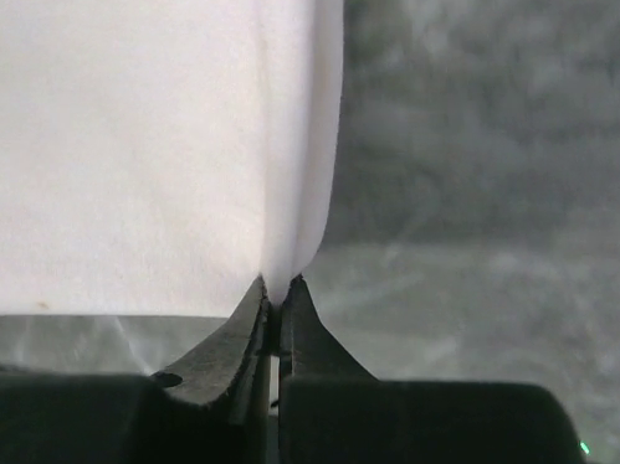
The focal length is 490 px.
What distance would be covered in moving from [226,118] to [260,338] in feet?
0.20

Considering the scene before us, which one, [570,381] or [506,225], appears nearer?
[506,225]

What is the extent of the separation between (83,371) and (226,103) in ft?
0.60

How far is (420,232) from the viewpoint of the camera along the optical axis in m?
0.16

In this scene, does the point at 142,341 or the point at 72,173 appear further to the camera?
the point at 142,341

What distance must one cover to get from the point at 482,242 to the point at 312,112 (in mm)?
73

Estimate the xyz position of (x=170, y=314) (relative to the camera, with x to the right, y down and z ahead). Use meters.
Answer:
(-0.047, 0.028, 0.165)

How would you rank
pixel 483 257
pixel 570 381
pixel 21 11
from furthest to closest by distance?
pixel 570 381 → pixel 483 257 → pixel 21 11

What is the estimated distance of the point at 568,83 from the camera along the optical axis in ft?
0.40

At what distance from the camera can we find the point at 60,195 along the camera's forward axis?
0.14 m

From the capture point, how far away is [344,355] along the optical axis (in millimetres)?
88

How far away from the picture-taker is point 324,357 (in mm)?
85

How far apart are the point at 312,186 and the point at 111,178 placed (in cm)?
5.8

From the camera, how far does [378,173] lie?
0.14m

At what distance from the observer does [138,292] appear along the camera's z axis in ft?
0.52

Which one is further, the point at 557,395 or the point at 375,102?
the point at 557,395

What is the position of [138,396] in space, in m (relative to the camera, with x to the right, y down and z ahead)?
(-0.012, 0.011, 0.033)

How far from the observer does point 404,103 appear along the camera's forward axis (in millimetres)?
130

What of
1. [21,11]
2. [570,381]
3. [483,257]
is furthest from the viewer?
[570,381]

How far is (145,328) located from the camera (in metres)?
0.21

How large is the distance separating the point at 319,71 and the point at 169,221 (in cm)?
6.3

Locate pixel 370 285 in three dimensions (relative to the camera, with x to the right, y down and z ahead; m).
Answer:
(0.022, 0.020, 0.179)

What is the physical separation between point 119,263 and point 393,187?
0.09 metres
